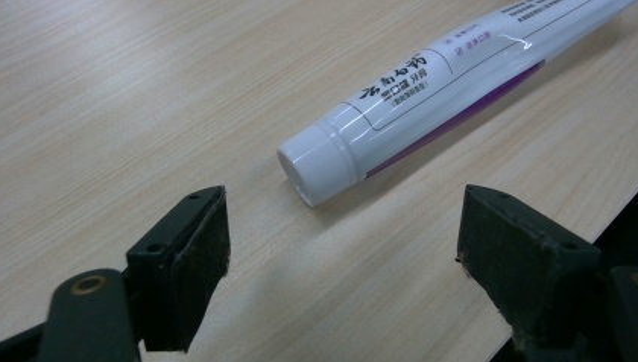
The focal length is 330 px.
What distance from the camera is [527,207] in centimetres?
7.9

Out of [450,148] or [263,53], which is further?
[263,53]

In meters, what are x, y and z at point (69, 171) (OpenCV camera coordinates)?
(-0.114, -0.004, 0.149)

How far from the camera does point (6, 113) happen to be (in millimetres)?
166

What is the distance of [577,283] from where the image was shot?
6.2cm

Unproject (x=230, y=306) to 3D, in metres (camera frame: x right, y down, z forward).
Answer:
(-0.033, 0.046, 0.120)

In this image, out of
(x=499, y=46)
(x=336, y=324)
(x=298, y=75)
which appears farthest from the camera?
(x=298, y=75)

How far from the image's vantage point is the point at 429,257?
0.410 feet

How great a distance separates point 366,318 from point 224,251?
2.23 inches

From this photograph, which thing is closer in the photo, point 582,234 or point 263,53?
point 582,234

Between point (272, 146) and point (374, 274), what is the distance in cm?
7.1

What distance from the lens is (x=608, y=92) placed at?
15.6 cm

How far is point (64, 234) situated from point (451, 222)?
0.158 metres

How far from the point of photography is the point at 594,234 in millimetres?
126

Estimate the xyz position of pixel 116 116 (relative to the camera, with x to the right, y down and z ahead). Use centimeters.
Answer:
(-10.0, -3.2, 16.2)

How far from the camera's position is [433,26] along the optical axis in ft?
0.595

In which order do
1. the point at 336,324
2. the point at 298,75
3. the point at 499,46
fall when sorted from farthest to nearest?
1. the point at 298,75
2. the point at 499,46
3. the point at 336,324

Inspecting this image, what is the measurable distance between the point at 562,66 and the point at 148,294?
0.663 feet

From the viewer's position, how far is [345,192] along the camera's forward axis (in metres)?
0.139

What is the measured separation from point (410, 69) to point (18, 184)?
0.177 meters

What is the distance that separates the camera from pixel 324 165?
120mm

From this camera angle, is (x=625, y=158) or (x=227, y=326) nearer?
(x=227, y=326)

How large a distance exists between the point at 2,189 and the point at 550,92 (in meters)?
0.257
